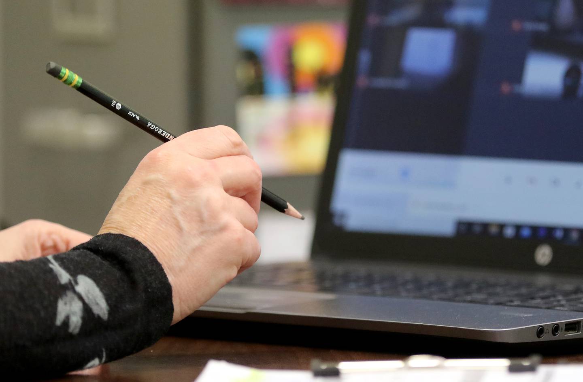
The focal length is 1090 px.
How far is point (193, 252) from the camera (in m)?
0.67
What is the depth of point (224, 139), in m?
0.71
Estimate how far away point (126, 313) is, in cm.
63.6
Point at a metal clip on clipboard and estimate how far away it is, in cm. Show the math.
Pixel: (425, 365)
Endpoints: (311, 367), (540, 360)
Span in pixels = √((540 − 311)² + (367 − 360)²) = 229 px
True span ≈ 12.2 cm
Depth = focal length × true span ÷ span in pixels = 1090 × 12.2 ÷ 229 = 58.1 cm
